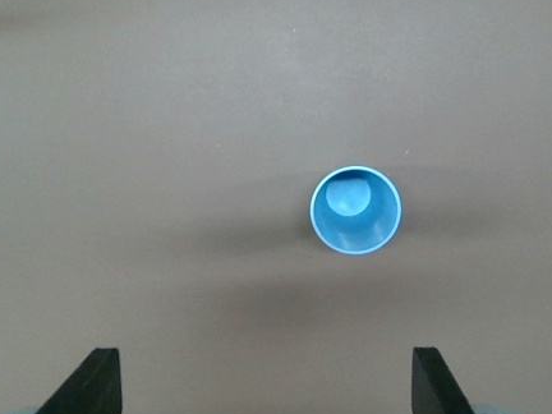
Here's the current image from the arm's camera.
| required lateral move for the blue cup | Right. |
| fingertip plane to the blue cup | 36.7 centimetres. |
